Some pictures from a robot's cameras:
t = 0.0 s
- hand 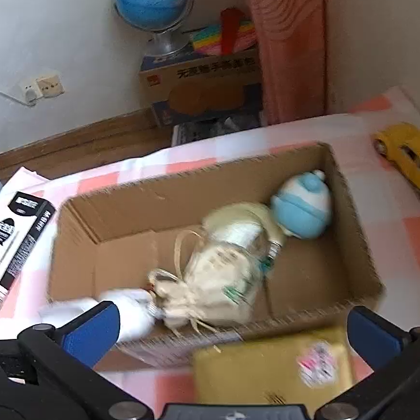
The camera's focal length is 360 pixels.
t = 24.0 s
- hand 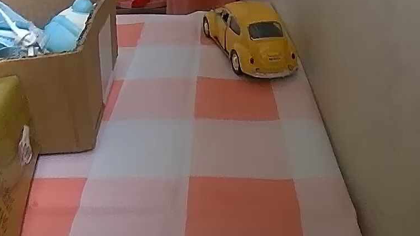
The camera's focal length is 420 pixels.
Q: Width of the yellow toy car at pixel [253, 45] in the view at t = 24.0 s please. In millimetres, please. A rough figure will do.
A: That'd be about 50 millimeters.
